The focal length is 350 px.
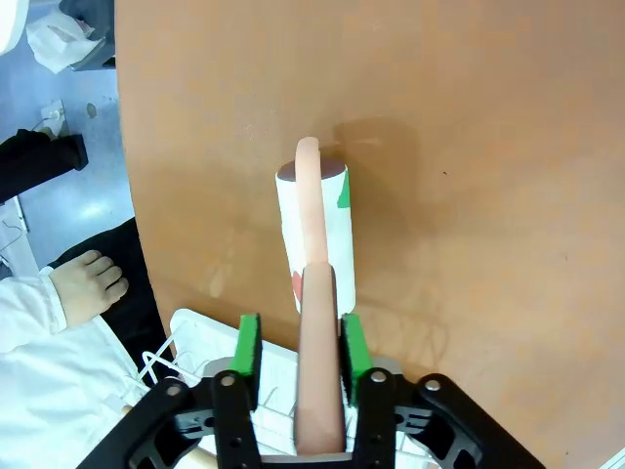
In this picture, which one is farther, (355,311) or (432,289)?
(355,311)

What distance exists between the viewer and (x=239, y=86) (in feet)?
0.75

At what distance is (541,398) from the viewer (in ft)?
0.86

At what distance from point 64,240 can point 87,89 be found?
3.589 feet

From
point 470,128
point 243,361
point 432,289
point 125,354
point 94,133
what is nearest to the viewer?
point 243,361

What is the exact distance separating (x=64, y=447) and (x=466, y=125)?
597 mm

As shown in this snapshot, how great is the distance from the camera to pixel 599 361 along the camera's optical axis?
0.722ft

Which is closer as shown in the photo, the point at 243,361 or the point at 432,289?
the point at 243,361

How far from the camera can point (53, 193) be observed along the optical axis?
1658 mm

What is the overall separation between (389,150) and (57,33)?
89.0 centimetres

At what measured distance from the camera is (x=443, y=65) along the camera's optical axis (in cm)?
17.5

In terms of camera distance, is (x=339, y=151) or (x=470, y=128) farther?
(x=339, y=151)

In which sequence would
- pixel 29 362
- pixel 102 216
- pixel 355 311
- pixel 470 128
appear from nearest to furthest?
pixel 470 128 → pixel 355 311 → pixel 29 362 → pixel 102 216

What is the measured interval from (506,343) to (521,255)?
84mm

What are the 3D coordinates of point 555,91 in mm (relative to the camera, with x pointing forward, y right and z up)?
(154, 137, 84)

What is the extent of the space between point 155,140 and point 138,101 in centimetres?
4.0

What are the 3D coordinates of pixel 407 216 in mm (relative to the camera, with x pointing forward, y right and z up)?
(230, 63, 16)

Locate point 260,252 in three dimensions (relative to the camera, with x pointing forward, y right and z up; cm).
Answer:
(29.6, -4.4, -1.0)

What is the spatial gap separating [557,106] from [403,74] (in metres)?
0.09

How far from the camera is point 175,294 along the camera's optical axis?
0.38 m

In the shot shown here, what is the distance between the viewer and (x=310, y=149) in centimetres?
17.7

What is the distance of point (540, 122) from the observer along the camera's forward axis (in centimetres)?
16.7

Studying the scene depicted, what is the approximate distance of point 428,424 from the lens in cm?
9.5
